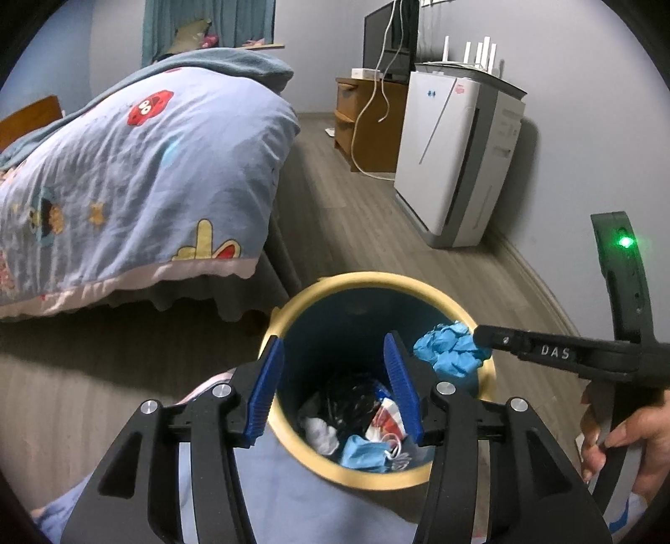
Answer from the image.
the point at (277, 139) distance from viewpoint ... 25 cm
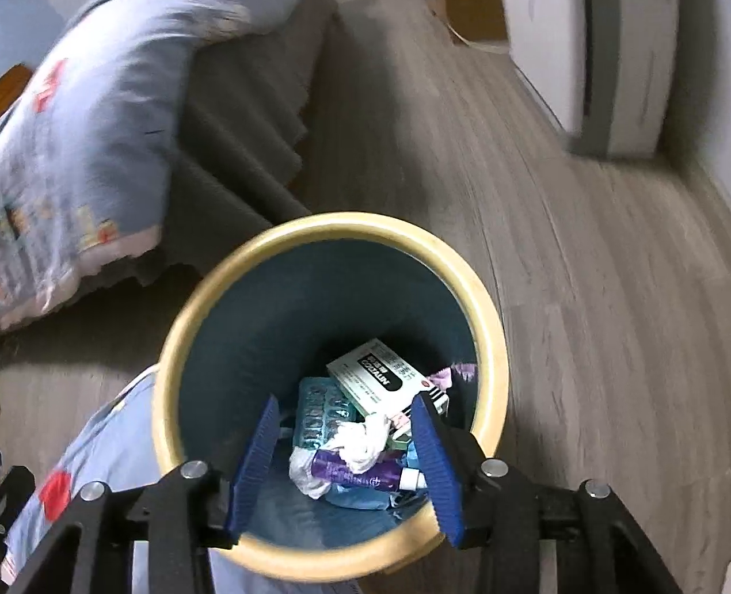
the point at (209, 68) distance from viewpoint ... 34 cm
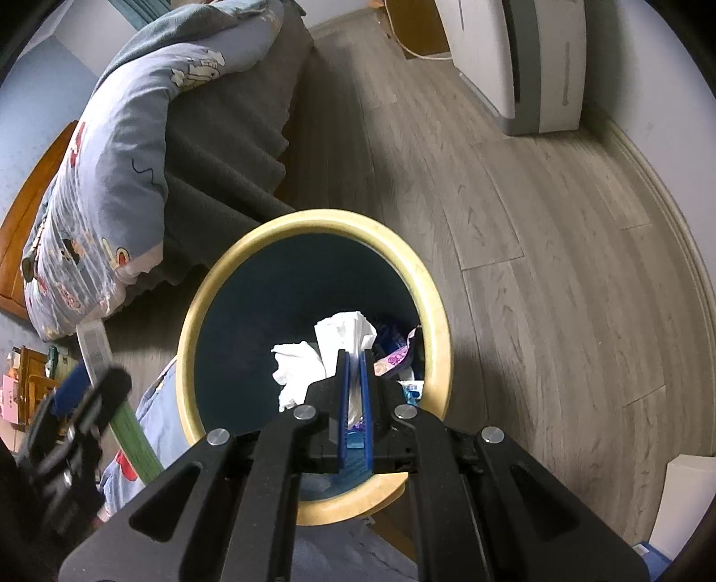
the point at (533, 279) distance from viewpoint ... 39 cm
